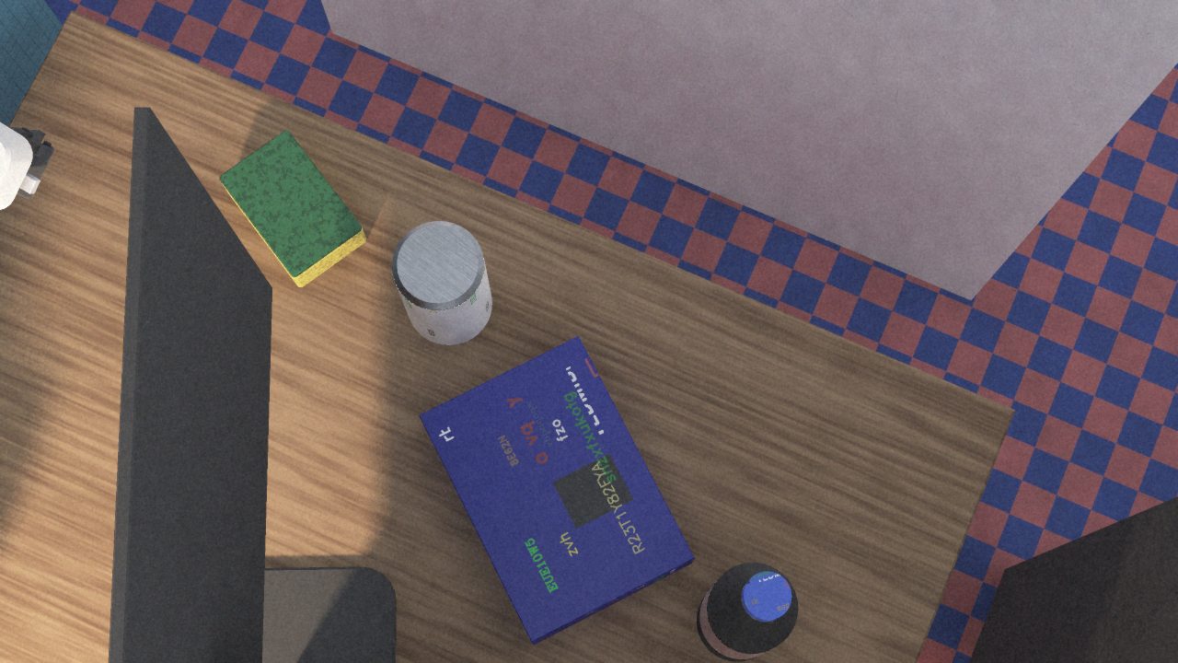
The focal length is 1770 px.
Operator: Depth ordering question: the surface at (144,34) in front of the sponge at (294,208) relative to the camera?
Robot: No
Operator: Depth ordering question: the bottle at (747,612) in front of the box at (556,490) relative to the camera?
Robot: Yes
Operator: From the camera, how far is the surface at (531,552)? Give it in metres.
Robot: 1.30
